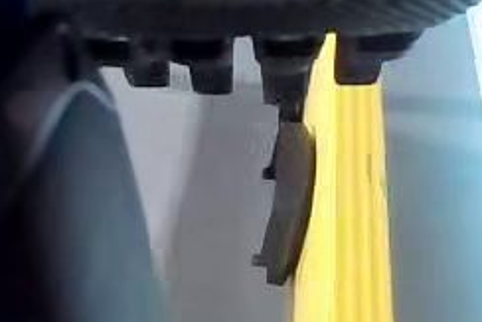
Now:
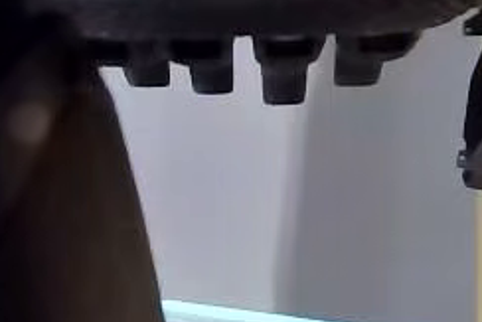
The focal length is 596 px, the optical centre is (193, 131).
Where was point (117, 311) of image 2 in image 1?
on the gripper
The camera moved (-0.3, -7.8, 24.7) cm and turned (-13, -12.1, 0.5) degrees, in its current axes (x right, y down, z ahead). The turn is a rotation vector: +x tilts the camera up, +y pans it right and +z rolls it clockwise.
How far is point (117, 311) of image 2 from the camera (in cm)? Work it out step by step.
Same point in image 1: it moves with the camera, so can't triangulate
Estimated depth ≈ 6.7 cm
